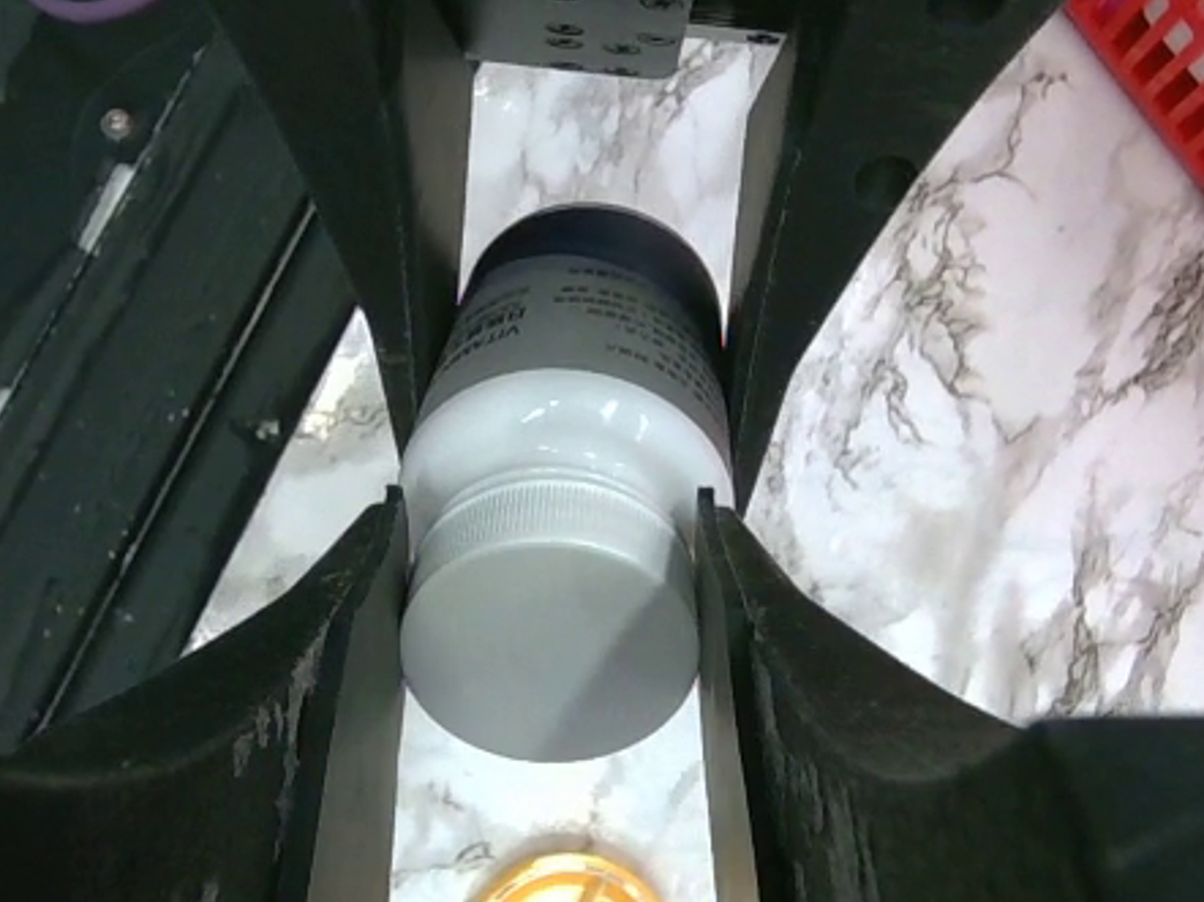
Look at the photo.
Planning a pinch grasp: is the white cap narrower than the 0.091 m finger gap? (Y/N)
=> Y.
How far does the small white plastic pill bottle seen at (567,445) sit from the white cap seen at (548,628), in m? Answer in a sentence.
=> The 3D distance between the white cap seen at (548,628) and the small white plastic pill bottle seen at (567,445) comes to 0.024 m.
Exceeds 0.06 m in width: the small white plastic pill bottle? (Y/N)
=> N.
